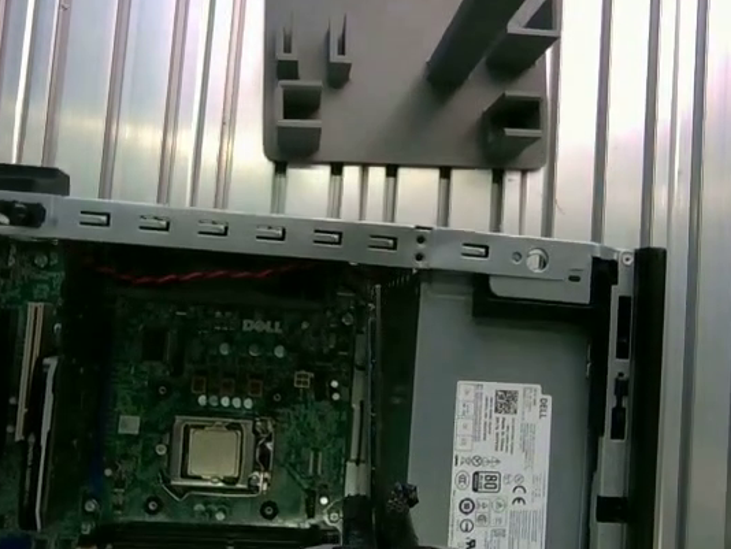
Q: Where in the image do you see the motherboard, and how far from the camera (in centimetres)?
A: (180, 364), 35cm
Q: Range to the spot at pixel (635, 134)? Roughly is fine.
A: About 43cm.
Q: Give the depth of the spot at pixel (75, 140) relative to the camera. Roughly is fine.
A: About 37cm.
